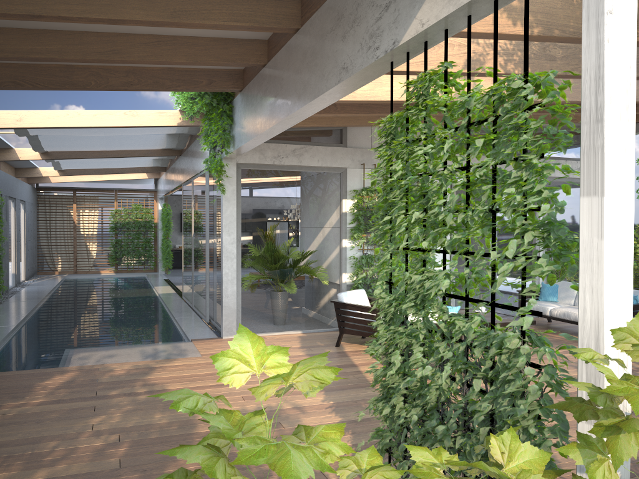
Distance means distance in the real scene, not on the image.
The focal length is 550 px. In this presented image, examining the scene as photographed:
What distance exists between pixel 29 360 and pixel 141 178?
42.4 ft

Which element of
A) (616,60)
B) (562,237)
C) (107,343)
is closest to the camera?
(616,60)

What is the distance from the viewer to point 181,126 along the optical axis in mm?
9423

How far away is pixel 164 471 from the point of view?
12.4 feet

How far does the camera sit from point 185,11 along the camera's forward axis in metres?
4.50

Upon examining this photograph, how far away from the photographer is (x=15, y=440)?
4.34 metres

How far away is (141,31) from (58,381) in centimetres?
378

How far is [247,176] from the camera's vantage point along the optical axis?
27.8 ft

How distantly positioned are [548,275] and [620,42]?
897 mm

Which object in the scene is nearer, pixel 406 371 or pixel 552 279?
pixel 552 279

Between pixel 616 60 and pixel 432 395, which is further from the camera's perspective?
pixel 432 395

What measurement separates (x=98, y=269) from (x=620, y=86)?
22.6m

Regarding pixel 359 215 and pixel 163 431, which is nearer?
pixel 163 431

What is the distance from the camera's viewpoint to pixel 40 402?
527cm

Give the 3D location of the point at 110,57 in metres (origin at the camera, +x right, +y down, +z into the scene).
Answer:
(-2.02, -1.77, 5.36)

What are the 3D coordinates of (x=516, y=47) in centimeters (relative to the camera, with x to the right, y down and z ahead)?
(205, -199, 575)

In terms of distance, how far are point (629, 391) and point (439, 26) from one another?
217cm

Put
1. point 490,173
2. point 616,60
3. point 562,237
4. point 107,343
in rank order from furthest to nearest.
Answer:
point 107,343, point 490,173, point 562,237, point 616,60

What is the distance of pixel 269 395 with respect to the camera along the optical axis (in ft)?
2.98

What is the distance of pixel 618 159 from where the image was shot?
188 cm

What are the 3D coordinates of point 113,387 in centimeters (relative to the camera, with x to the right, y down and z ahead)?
(-215, 154, 579)

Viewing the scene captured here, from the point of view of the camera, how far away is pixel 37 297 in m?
13.1

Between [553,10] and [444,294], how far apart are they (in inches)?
116
